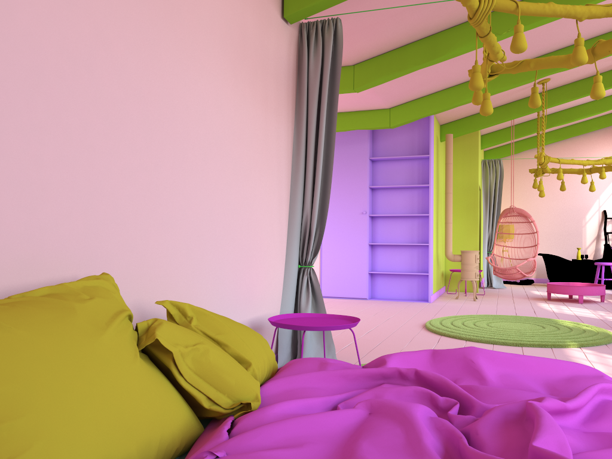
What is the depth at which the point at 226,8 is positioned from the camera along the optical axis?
3241 mm

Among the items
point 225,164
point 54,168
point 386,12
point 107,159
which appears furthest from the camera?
point 386,12

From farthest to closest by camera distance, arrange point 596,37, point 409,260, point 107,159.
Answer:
point 409,260
point 596,37
point 107,159

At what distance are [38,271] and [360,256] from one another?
23.2ft

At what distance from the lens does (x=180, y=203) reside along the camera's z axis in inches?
110

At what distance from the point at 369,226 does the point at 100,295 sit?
7.21 metres

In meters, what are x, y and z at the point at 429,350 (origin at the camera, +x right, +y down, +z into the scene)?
(0.55, 0.51, 2.34)

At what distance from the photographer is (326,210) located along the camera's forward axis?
13.9 ft

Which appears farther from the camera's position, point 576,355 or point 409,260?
point 409,260

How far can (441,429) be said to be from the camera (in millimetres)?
1595

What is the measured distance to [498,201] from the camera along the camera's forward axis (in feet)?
37.5

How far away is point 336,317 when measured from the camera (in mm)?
3652

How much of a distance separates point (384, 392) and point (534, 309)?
6573mm

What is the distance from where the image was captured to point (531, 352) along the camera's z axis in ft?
15.2

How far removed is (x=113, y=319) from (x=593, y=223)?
13029mm

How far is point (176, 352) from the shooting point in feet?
5.82

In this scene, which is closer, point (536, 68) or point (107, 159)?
point (107, 159)

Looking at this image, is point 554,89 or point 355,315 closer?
point 355,315

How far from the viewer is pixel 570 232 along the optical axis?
12.6 meters

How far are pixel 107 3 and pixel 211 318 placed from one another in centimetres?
143

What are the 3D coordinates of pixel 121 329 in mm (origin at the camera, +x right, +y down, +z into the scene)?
(-591, 299, 1699)

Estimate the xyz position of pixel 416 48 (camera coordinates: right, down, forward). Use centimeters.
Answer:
(119, -201, 568)

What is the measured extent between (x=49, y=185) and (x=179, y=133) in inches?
36.2
